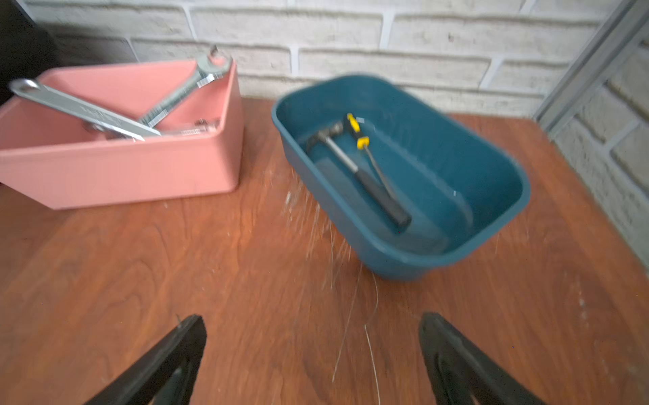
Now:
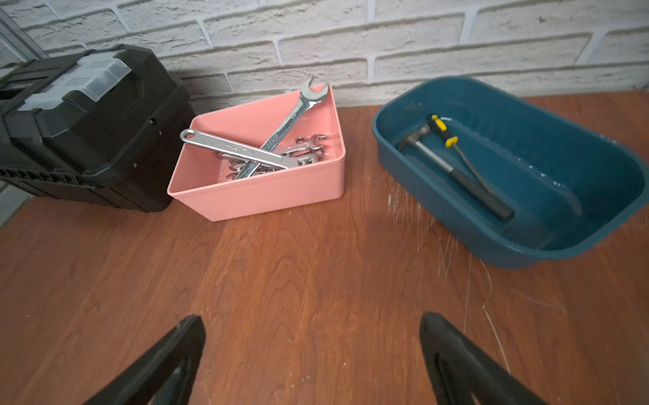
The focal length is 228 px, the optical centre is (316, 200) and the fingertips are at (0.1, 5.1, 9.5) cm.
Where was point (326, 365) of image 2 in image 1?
out of view
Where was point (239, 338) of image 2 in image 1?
[27, 378]
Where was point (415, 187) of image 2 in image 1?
[310, 183]
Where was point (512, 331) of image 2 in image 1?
[392, 357]
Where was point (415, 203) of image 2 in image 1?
[314, 202]
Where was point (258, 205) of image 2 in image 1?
[117, 189]
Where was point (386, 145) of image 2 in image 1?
[282, 133]
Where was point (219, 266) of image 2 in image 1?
[39, 270]
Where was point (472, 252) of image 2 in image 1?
[362, 261]
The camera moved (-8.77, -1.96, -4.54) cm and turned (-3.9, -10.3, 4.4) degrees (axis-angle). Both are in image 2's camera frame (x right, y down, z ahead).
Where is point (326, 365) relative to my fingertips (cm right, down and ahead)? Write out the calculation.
In image 1: out of view, so can't triangulate
Estimated depth ≈ 23.2 cm
Right of the camera ≈ 1.0 cm
Down from the camera ≈ 15.7 cm
From the fingertips = (right, down, depth) - fingertips = (1.0, 15.7, 23.2) - (0.1, 5.1, 9.5) = (0.9, 10.6, 13.7) cm
Would the fingertips close on that exact spot? no
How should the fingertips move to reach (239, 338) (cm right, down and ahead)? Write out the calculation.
In image 1: (27, 378)
Lens distortion: small
With the camera's turn undone = (27, 378) rotated by (3.9, 10.3, -4.4) degrees = (134, 343)
Disparity in x = 134 - 239 = -105 px
Pixels from centre = 134 - 316 = -182 px
Depth = (focal length * move right - pixels from centre * move ahead) / disparity = (228 * (-8.77) - (-182) * (-4.54)) / (-105) = (-1999.56 - 826.28) / (-105) = -2825.84 / (-105) = 26.9 cm
Right of the camera ≈ -9.1 cm
Down from the camera ≈ 15.2 cm
From the fingertips = (right, down, depth) - fingertips = (-9.1, 15.2, 26.9) - (0.1, 5.1, 9.5) = (-9.2, 10.1, 17.4) cm
Would the fingertips close on that exact spot? no
